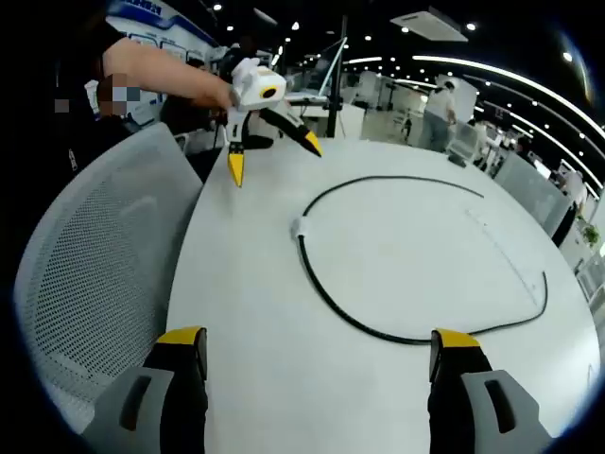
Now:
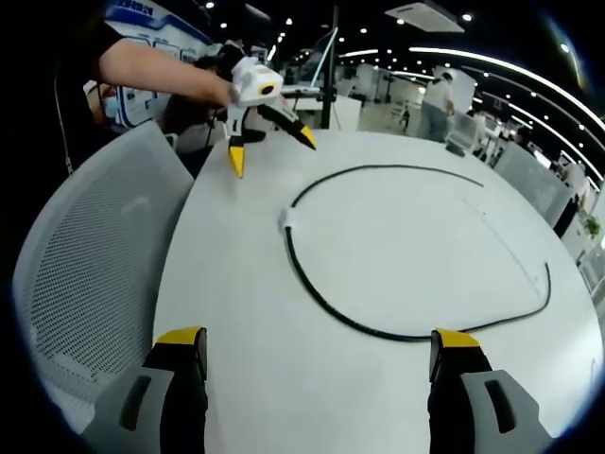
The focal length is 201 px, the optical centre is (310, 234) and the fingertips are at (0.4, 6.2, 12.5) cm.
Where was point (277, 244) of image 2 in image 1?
[290, 252]
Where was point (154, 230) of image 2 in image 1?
[163, 232]
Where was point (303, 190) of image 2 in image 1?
[314, 199]
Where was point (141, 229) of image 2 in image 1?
[150, 231]
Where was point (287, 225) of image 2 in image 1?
[300, 234]
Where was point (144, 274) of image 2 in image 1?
[153, 278]
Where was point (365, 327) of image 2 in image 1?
[375, 331]
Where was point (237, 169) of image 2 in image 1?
[236, 177]
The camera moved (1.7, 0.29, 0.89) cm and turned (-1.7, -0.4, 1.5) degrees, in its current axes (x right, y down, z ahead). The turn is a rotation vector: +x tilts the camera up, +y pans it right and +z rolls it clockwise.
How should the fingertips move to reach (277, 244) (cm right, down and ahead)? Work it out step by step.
Match in image 1: (290, 252)
Lens distortion: small
With the camera's turn undone = (290, 252) rotated by (1.7, 0.4, -1.5) degrees = (292, 246)
Shift in x = 292 - 277 = 15 px
Pixels from centre = 292 - 310 = -18 px
Depth = (focal length * move right - pixels from centre * move ahead) / shift = (201 * 1.7 - (-18) * 0.89) / 15 = (341.7 - (-16.02)) / 15 = 357.72 / 15 = 23.8 cm
Right of the camera = (x - centre x) * depth / focal length = (277 - 310) * 23.8 / 201 = -3.9 cm
Down from the camera = (y - centre y) * depth / focal length = (244 - 234) * 23.8 / 201 = 1.2 cm
From the fingertips = (right, down, depth) - fingertips = (-3.9, 1.2, 23.8) - (0.4, 6.2, 12.5) = (-4.3, -5.0, 11.3) cm
Between the fingers? no
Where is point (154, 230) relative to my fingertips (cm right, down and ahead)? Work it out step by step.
Match in image 1: (163, 232)
Lens distortion: too large to triangulate
Estimated depth: about 22.9 cm
Right of the camera: about -22.8 cm
Down from the camera: about -0.7 cm
From the fingertips = (right, down, depth) - fingertips = (-22.8, -0.7, 22.9) - (0.4, 6.2, 12.5) = (-23.2, -6.9, 10.4) cm
Between the fingers? no
